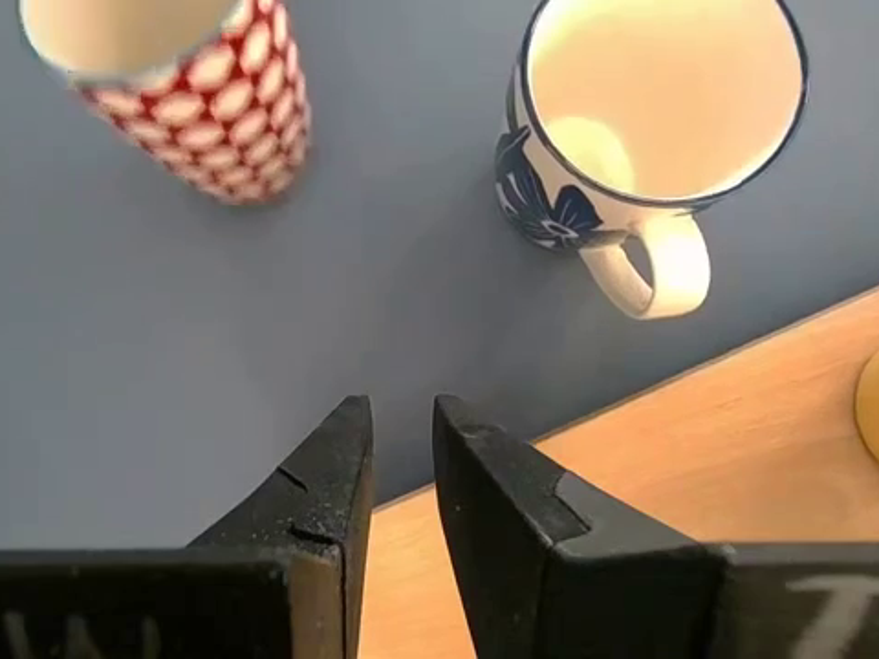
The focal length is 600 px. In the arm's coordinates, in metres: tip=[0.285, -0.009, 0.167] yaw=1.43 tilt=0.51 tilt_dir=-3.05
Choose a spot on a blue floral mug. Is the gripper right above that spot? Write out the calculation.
Blue floral mug: pixel (660, 90)
Where the gripper would land: (427, 420)
Gap right in the picture: about 0.090 m
Gap up in the picture: about 0.123 m
Picture right, in the arm's axes = (cos(yaw), sin(yaw)) = (cos(1.43), sin(1.43)) = (0.140, 0.990)
Picture up, in the arm's axes = (-sin(yaw), cos(yaw)) = (-0.990, 0.140)
Move = gap right * picture right + gap up * picture up = 0.090 * (0.140, 0.990) + 0.123 * (-0.990, 0.140) = (-0.109, 0.106) m
Goal = tip + move = (0.285, -0.009) + (-0.109, 0.106) = (0.176, 0.097) m
Length of the move = sqrt((-0.109)^2 + 0.106^2) = 0.152 m
Lined up (within 0.02 m)? 0.152 >= 0.02, so no
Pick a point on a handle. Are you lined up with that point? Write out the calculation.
Handle: pixel (667, 235)
Where the gripper would land: (427, 420)
Gap right in the picture: about 0.078 m
Gap up in the picture: about 0.058 m
Picture right, in the arm's axes = (cos(yaw), sin(yaw)) = (cos(1.43), sin(1.43)) = (0.140, 0.990)
Picture up, in the arm's axes = (-sin(yaw), cos(yaw)) = (-0.990, 0.140)
Move = gap right * picture right + gap up * picture up = 0.078 * (0.140, 0.990) + 0.058 * (-0.990, 0.140) = (-0.047, 0.085) m
Goal = tip + move = (0.285, -0.009) + (-0.047, 0.085) = (0.238, 0.076) m
Length of the move = sqrt((-0.047)^2 + 0.085^2) = 0.097 m
Lined up (within 0.02 m)? 0.097 >= 0.02, so no
